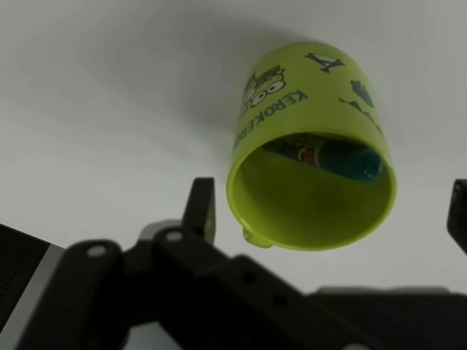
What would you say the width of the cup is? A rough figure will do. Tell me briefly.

roughly 7 cm

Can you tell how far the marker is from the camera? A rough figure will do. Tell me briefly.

Around 20 cm.

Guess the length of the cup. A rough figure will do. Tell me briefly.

Around 12 cm long.

